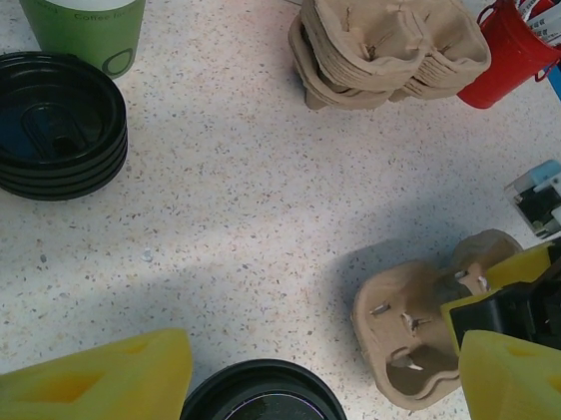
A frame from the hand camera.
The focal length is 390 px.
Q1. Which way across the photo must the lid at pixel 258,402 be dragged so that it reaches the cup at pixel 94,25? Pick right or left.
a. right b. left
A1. b

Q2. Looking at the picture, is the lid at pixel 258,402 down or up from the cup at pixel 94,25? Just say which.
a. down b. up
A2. a

